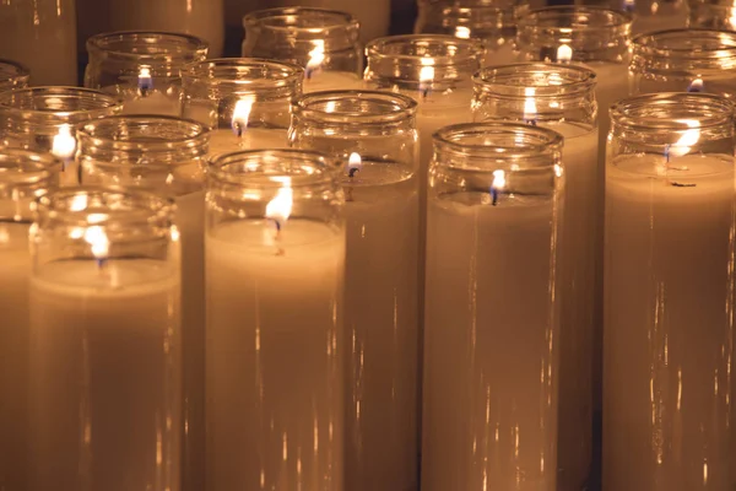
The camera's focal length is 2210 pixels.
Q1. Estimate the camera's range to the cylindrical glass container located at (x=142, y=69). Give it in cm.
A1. roughly 106.5 cm

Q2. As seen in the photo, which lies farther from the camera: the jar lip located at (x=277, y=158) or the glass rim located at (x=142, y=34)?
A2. the glass rim

